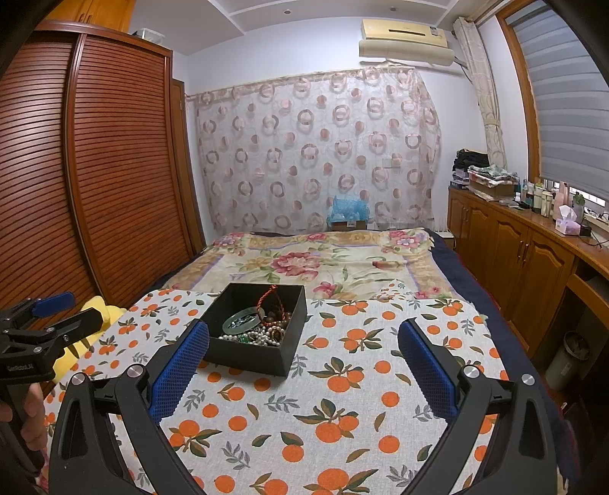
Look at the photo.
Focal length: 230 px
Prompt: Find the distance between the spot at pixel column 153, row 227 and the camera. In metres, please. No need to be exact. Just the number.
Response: 1.06

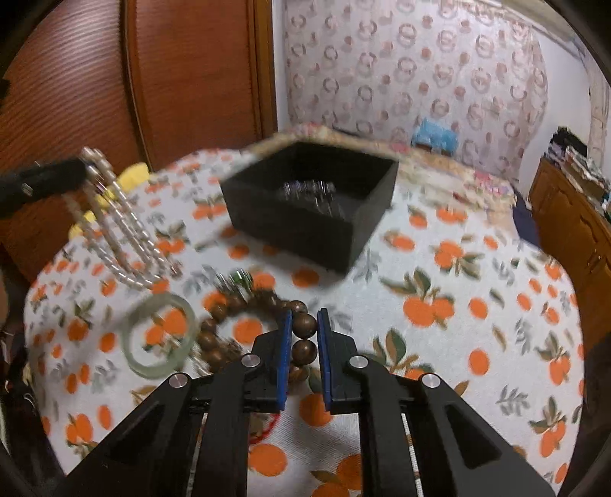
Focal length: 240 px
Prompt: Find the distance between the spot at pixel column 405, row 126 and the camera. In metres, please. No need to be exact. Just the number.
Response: 1.63

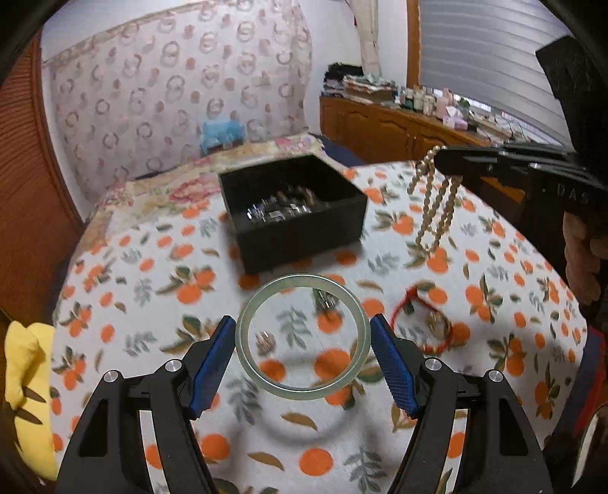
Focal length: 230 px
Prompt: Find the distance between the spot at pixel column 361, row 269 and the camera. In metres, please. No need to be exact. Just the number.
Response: 0.22

